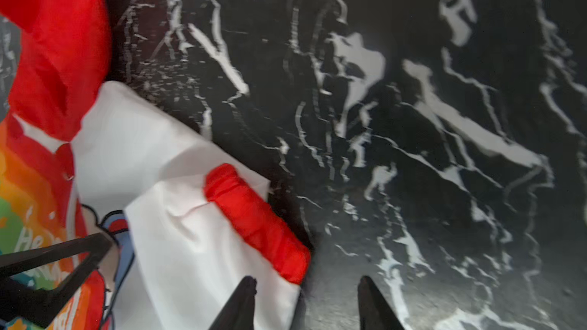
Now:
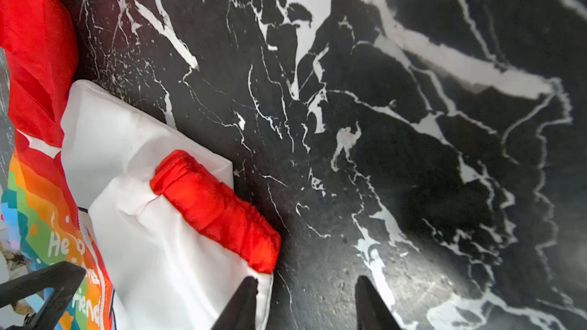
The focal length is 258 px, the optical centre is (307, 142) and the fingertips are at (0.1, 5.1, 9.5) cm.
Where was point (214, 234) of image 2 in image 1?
[256, 242]
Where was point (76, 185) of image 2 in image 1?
[86, 181]
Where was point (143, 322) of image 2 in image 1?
[169, 320]
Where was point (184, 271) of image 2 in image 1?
[227, 274]
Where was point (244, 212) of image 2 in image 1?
[280, 226]
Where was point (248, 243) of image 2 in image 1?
[282, 255]
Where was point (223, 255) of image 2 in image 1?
[261, 263]
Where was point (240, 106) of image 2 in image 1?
[285, 133]
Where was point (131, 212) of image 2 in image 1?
[178, 214]
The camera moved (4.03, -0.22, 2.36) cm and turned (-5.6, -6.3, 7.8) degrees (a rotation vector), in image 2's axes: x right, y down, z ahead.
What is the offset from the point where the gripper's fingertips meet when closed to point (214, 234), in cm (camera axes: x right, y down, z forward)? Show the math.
Same point in image 1: (256, 242)
Lens distortion: small
Without the rotation = (256, 242) rotated by (5.6, 6.3, -7.8) degrees = (298, 217)
Shift in x = 298 - 214 = 84 px
Pixels from centre = 298 - 307 = -9 px
Depth = (focal length * move right - pixels from centre * move ahead) / shift = (258 * 4.03 - (-9) * 2.36) / 84 = (1039.74 - (-21.24)) / 84 = 1060.98 / 84 = 12.6 cm
Right of the camera: about -4.5 cm
Down from the camera: about 4.2 cm
Offset = (right, down, depth) - fingertips = (-4.5, 4.2, 12.6) - (0.1, 5.1, 9.5) = (-4.6, -0.9, 3.1) cm
If I closed now, would that point be between the fingertips? no
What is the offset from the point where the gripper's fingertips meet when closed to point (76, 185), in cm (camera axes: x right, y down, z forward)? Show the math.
Same point in image 1: (86, 181)
Lens distortion: small
Without the rotation = (86, 181) rotated by (5.6, 6.3, -7.8) degrees = (139, 178)
Shift in x = 139 - 76 = 63 px
Pixels from centre = 139 - 307 = -168 px
Depth = (focal length * move right - pixels from centre * move ahead) / shift = (258 * 4.03 - (-168) * 2.36) / 63 = (1039.74 - (-396.48)) / 63 = 1436.22 / 63 = 22.8 cm
Right of the camera: about -20.5 cm
Down from the camera: about 3.6 cm
Offset = (right, down, depth) - fingertips = (-20.5, 3.6, 22.8) - (0.1, 5.1, 9.5) = (-20.6, -1.5, 13.3) cm
If I closed now, would that point be between the fingertips? no
